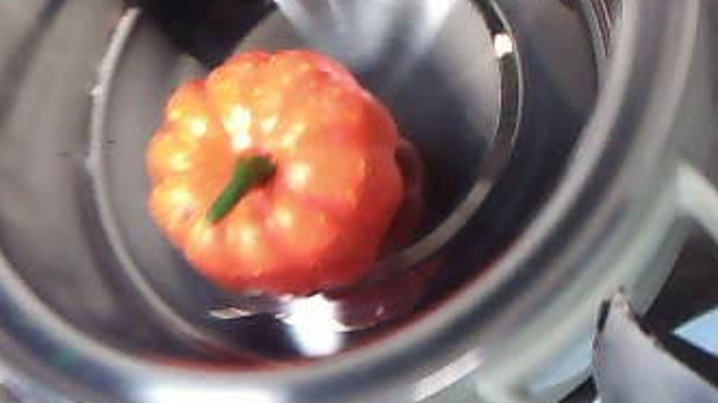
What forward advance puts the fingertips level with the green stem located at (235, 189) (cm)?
Roughly 13.7 cm
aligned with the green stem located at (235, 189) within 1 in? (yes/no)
No
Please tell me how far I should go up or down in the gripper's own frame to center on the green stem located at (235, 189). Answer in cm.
Down 4.1 cm
